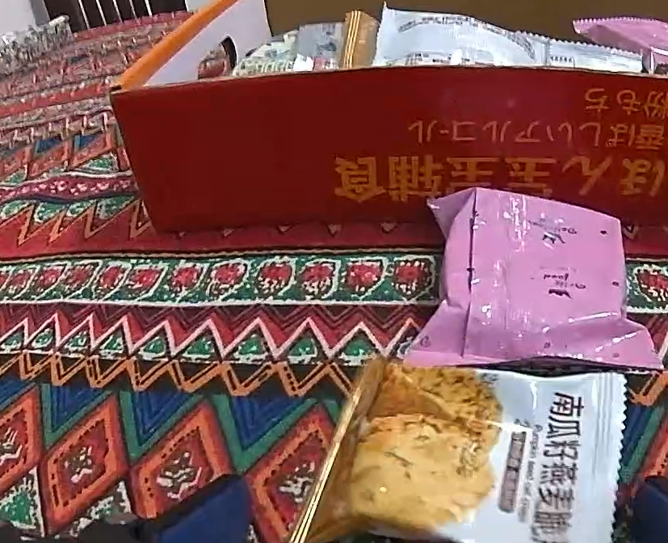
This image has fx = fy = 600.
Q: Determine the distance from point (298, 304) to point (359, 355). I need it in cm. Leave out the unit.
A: 3.5
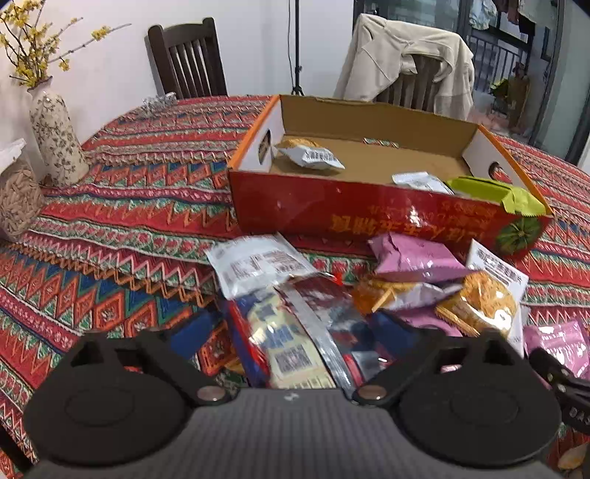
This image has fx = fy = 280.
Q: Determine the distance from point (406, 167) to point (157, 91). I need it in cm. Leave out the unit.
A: 75.8
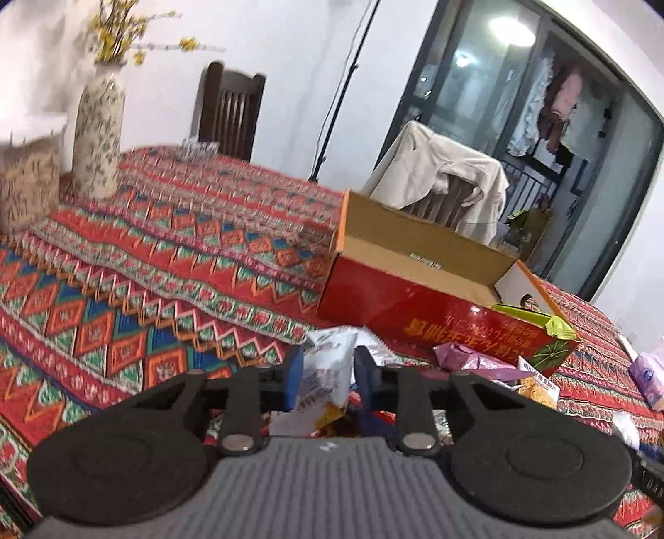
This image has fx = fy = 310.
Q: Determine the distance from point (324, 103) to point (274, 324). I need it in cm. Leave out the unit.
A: 176.2
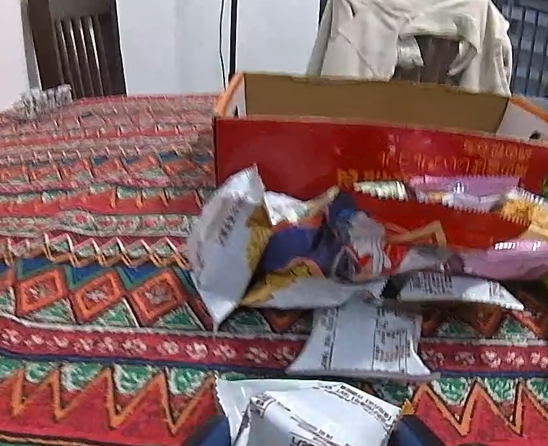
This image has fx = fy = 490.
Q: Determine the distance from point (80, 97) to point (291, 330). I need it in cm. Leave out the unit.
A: 96.4
